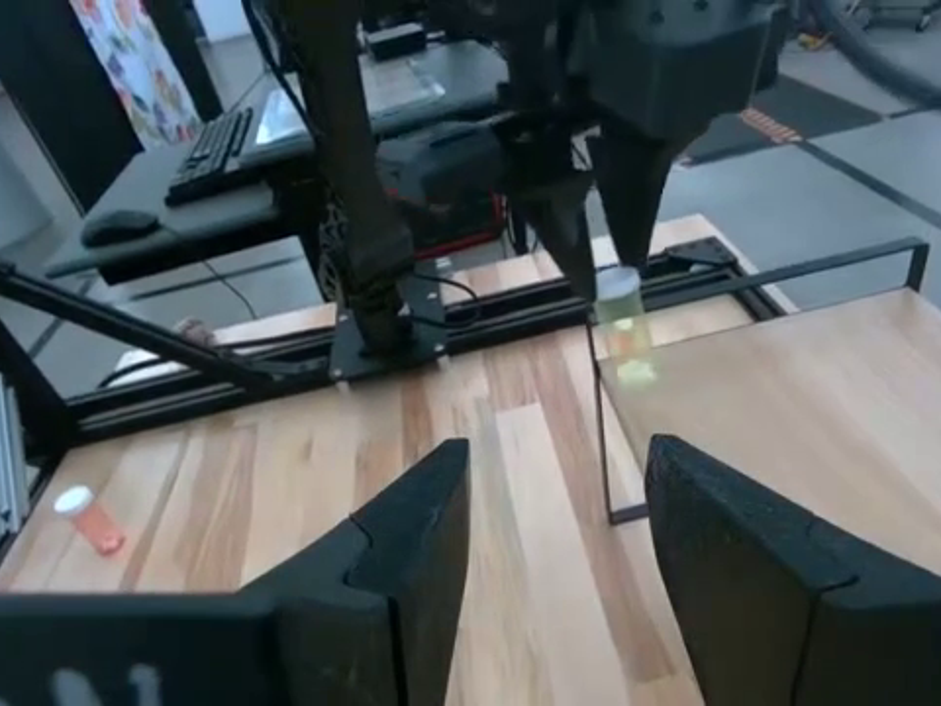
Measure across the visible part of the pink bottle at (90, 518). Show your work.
Physical size: about 6.6 cm
Edges: (64, 492), (118, 546)
Apparent size = sqrt((118 - 64)^2 + (546 - 492)^2) = 76 px
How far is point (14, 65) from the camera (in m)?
2.745
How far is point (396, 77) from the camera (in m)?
1.083
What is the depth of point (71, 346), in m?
2.590
